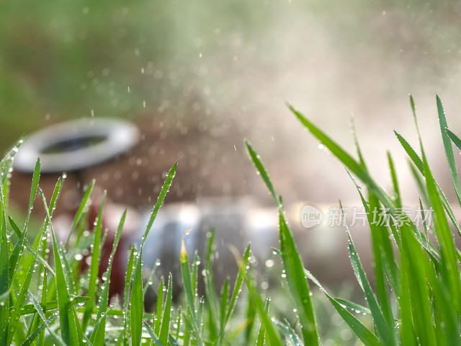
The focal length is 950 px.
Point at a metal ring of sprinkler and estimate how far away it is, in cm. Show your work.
Pixel: (76, 144)
Endpoints: (14, 158), (138, 131)
Size in the image = √((138 - 14)² + (158 - 131)²) = 127 px
Real size ≈ 13.0 cm
Distance = focal length · real size / size in the image = 950 · 13.0 / 127 = 97.2 cm
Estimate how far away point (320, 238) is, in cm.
74.6
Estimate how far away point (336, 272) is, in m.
0.76
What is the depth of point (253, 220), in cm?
76.3
